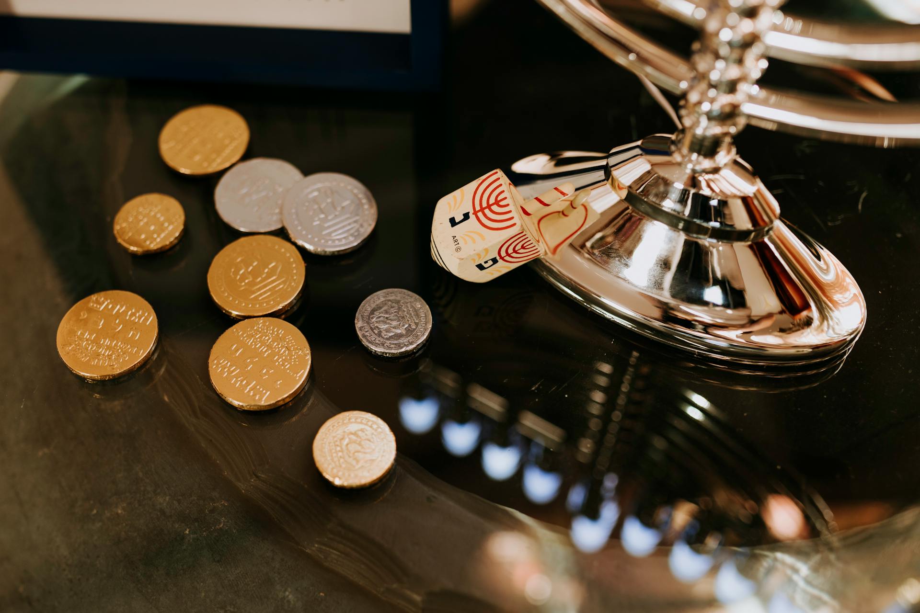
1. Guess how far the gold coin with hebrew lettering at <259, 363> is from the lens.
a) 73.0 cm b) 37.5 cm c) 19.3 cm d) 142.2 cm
b)
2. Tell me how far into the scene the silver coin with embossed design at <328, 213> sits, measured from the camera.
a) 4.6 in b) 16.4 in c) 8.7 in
b)
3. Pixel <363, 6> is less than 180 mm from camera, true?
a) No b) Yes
a)
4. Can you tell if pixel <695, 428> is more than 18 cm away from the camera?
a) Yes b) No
a)
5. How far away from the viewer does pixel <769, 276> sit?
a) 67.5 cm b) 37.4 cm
b)
